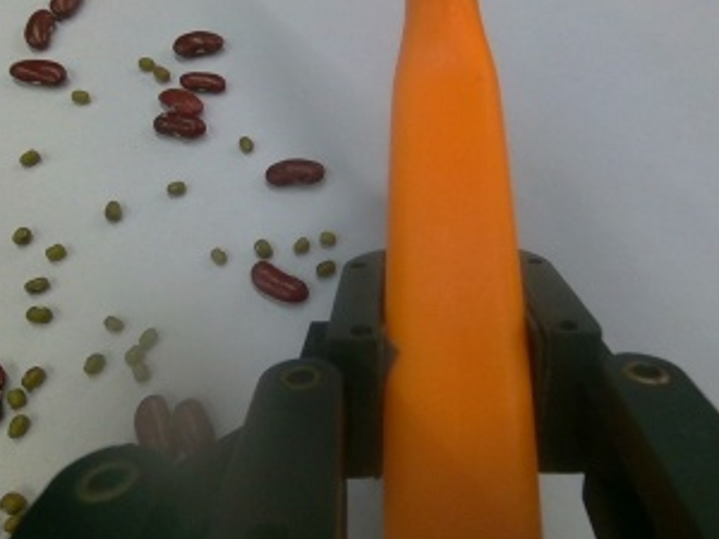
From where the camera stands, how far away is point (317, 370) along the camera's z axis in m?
0.074

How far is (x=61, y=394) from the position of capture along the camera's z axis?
0.435 feet

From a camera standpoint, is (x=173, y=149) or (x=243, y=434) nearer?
(x=243, y=434)

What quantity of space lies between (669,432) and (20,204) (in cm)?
16.7

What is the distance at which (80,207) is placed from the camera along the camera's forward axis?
15.5 centimetres

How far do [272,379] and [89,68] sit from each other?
0.499 feet

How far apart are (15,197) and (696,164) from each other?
0.731 ft

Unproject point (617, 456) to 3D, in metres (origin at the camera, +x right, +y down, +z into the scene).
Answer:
(0.033, 0.024, 0.064)

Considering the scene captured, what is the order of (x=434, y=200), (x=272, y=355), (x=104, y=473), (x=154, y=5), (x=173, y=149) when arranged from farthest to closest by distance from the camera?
1. (x=154, y=5)
2. (x=173, y=149)
3. (x=272, y=355)
4. (x=434, y=200)
5. (x=104, y=473)

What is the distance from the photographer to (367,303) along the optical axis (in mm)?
88

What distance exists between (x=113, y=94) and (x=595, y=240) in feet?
0.534

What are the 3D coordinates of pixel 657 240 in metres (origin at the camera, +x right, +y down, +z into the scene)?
(0.099, -0.009, 0.165)

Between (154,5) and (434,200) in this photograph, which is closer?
(434,200)

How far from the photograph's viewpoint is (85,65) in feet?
0.579

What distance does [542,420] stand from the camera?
7.8 cm

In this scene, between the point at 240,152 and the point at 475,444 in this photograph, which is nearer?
the point at 475,444

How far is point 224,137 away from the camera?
16.8 cm

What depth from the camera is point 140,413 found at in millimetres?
130

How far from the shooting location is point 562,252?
0.525ft

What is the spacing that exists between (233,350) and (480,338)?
8.0 cm

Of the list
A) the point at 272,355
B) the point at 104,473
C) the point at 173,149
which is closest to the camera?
the point at 104,473

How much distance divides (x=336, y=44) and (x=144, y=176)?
8.3 centimetres

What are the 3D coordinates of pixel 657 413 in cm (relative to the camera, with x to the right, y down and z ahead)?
(3.6, 1.7, 6.0)
